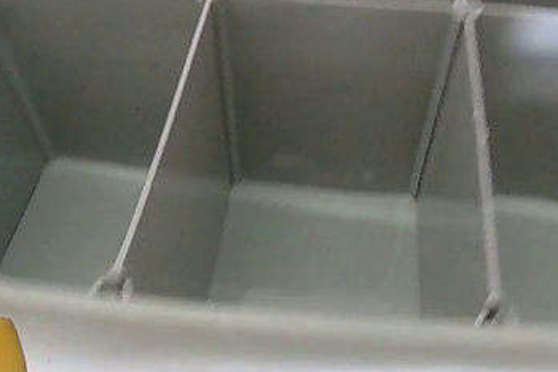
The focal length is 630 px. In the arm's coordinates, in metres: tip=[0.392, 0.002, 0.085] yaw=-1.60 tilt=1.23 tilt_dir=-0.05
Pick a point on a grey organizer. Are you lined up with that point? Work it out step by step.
Grey organizer: pixel (338, 79)
Where the gripper would land if lowered straight down: (337, 351)
Offset right in the image ≈ 0.002 m
Offset up in the image ≈ 0.080 m
Image right, in the arm's axes = (cos(yaw), sin(yaw)) = (cos(-1.60), sin(-1.60)) = (-0.029, -1.000)
Image up, in the arm's axes = (-sin(yaw), cos(yaw)) = (1.000, -0.029)
Move = offset right × image right + offset up × image up = 0.002 × (-0.029, -1.000) + 0.080 × (1.000, -0.029) = (0.080, -0.004) m
New position = tip + move = (0.392, 0.002) + (0.080, -0.004) = (0.472, -0.002) m
Distance to move = √(0.080² + (-0.004)²) = 0.080 m
Lined up (within 0.02 m)? 0.080 ≥ 0.02, so no
